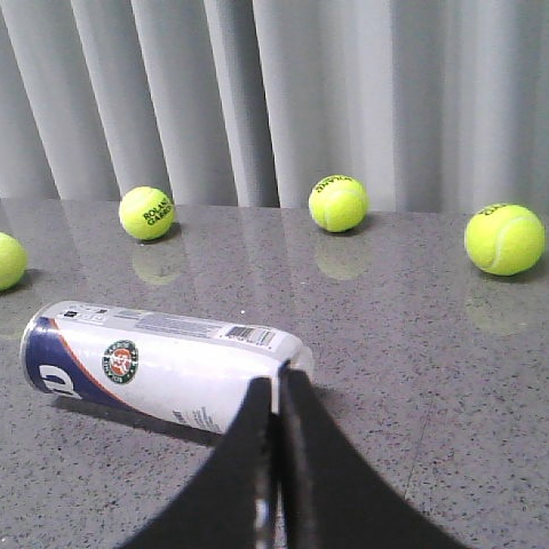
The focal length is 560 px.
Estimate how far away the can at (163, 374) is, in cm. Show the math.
Physical size ≈ 7.0 cm
Endpoints: (158, 417), (172, 314)
Size in pixels = √((172 − 158)² + (417 − 314)²) = 104 px
Distance = focal length × physical size / size in pixels = 560 × 7.0 / 104 = 37.7 cm
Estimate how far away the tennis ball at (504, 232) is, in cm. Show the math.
Physical size ≈ 6.4 cm
Endpoints: (504, 204), (504, 275)
Size in pixels = 275 − 204 = 71 px
Distance = focal length × physical size / size in pixels = 560 × 6.4 / 71 = 50.5 cm
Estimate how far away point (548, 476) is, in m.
0.32
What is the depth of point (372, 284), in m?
0.55
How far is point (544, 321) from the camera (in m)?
0.46
